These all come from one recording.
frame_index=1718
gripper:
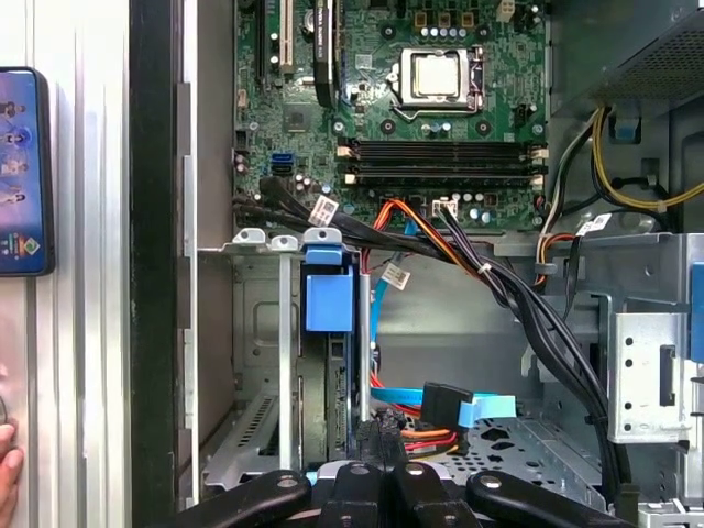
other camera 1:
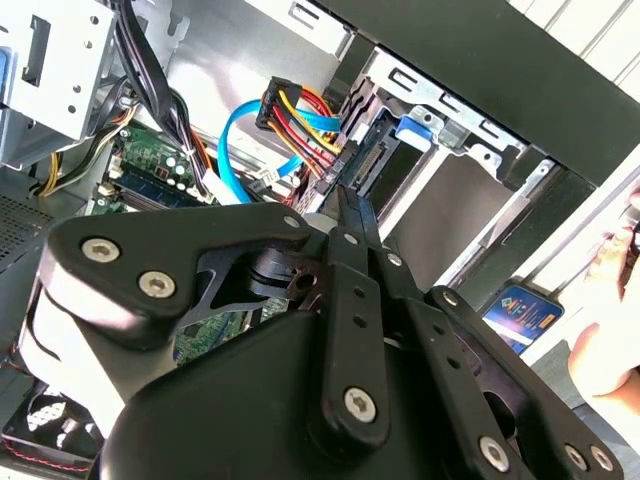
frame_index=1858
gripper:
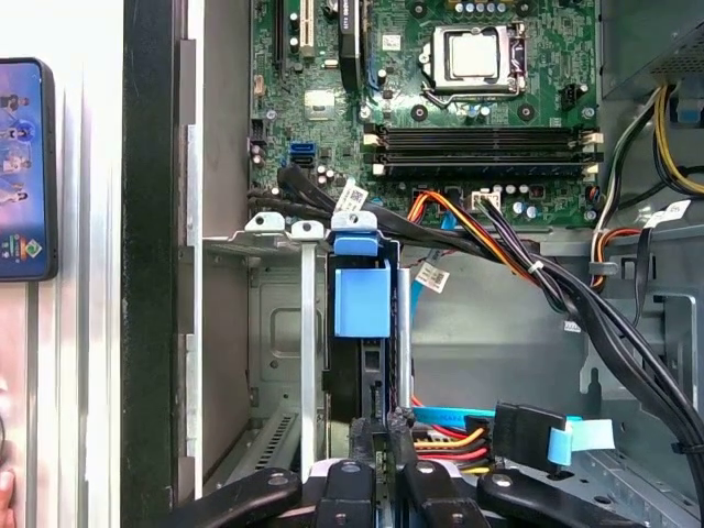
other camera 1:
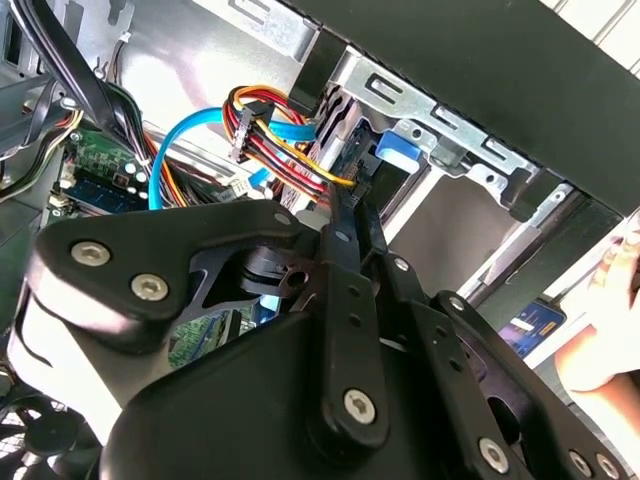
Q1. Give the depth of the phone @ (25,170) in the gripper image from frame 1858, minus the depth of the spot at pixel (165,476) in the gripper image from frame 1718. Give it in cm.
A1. 13.6 cm

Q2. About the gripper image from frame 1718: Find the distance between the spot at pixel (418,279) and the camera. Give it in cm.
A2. About 36.3 cm

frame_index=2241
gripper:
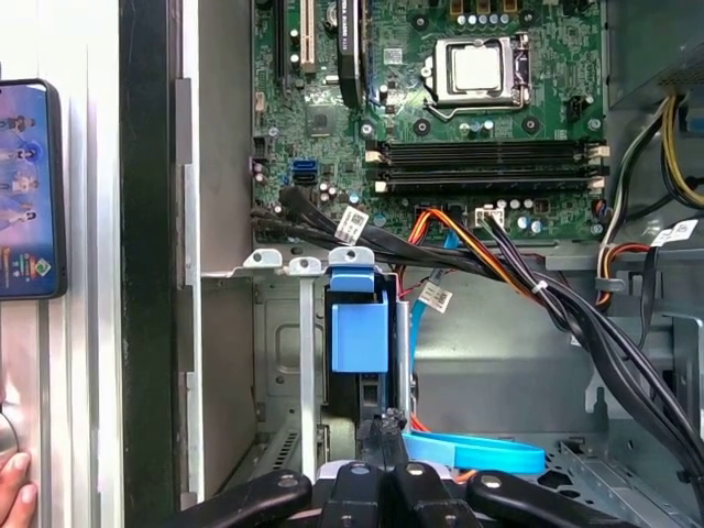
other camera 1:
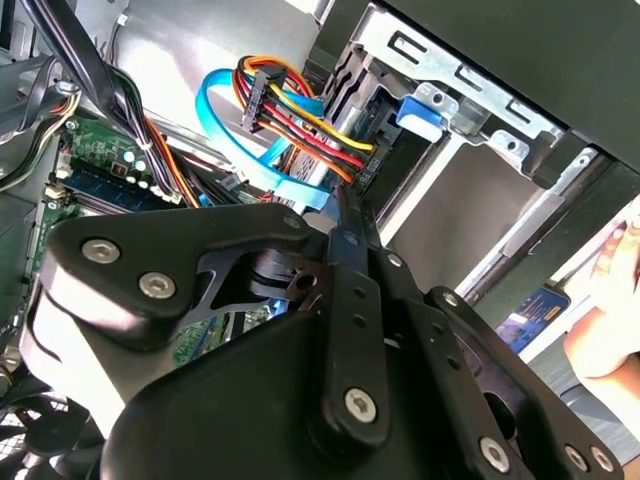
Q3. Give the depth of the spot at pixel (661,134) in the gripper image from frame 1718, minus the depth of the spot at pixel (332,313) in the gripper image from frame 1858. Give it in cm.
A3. 19.4 cm

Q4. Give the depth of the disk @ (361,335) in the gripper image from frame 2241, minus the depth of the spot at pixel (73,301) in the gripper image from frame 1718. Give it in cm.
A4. -19.5 cm

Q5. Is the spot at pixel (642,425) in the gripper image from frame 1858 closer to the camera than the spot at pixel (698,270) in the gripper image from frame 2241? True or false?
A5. False

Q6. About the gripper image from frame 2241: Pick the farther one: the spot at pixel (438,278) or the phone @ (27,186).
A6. The phone @ (27,186)

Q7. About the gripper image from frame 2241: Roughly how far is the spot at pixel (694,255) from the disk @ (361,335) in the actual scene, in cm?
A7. About 17.6 cm

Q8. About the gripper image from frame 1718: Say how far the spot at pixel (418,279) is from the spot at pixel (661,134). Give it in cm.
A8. About 23.4 cm

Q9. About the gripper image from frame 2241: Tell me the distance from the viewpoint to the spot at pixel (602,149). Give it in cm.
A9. About 28.2 cm

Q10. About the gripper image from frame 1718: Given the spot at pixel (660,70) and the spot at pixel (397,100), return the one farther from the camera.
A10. The spot at pixel (397,100)

